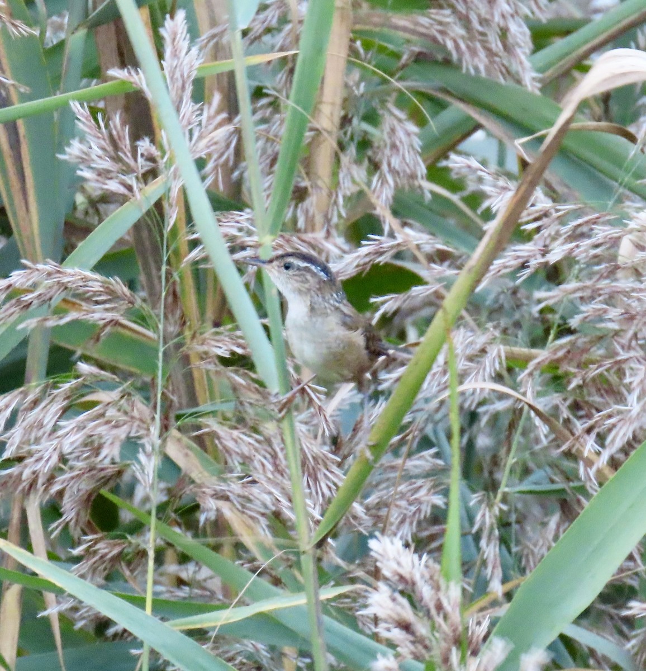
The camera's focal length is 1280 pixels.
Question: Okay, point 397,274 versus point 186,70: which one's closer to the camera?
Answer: point 186,70

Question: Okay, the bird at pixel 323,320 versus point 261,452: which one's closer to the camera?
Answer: point 261,452

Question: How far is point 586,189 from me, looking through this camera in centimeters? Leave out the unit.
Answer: 64.0

